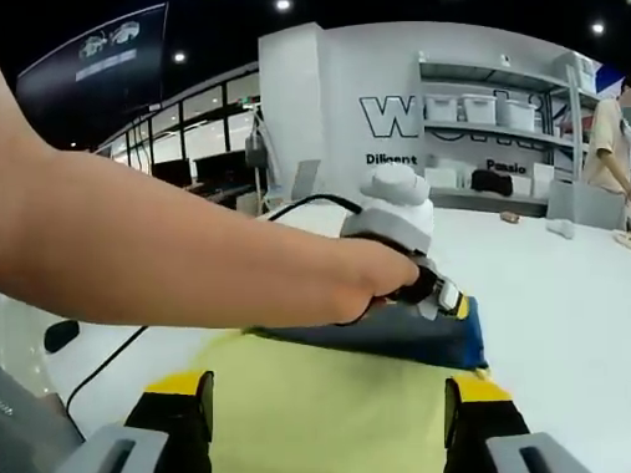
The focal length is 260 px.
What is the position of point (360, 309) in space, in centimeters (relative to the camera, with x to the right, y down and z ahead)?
(3.3, 5.4, 18.8)

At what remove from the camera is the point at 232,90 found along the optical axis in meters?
3.43

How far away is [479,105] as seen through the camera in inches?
62.84

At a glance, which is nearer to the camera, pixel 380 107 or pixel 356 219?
pixel 356 219

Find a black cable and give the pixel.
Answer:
(105,365)

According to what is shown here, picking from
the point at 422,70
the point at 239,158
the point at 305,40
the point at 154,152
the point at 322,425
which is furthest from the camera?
the point at 154,152

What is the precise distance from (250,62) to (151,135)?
8.761ft

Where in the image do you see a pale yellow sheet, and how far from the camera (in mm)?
(322, 438), 183 mm

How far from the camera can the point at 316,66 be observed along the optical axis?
2.32 meters

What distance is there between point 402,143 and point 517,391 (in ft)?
8.72

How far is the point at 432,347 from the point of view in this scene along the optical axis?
275mm

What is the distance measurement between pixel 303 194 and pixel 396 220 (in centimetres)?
219.3

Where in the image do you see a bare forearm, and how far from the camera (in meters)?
(156, 252), 0.104 meters

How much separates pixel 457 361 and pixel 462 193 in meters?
1.96

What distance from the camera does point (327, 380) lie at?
0.26m

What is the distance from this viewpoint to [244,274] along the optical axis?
13.1cm

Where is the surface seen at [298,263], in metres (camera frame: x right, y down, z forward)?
(-0.010, 0.015, 0.150)

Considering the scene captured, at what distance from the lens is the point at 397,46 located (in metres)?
2.17

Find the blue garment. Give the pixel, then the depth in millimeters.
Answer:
[403, 336], 305 millimeters

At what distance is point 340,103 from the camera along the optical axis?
2.58 m

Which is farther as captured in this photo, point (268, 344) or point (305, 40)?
point (305, 40)
